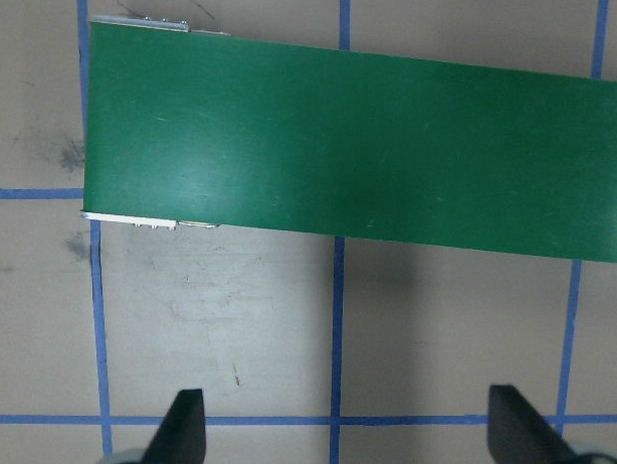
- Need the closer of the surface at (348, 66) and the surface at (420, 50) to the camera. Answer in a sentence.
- Pretty sure it's the surface at (348, 66).
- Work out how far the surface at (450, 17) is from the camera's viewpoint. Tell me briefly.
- Approximately 434 millimeters.
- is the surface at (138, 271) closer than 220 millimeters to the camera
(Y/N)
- N
